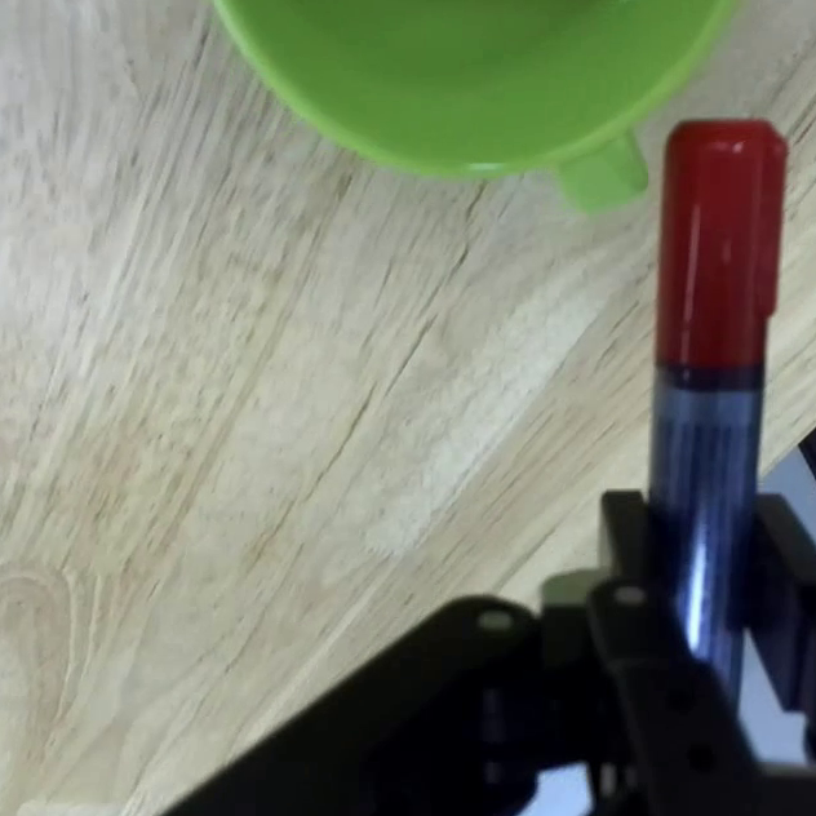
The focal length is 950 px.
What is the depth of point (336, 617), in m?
0.427
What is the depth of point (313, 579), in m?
0.403
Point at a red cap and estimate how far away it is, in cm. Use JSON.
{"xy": [727, 155], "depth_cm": 14.3}
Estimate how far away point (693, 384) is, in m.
0.150
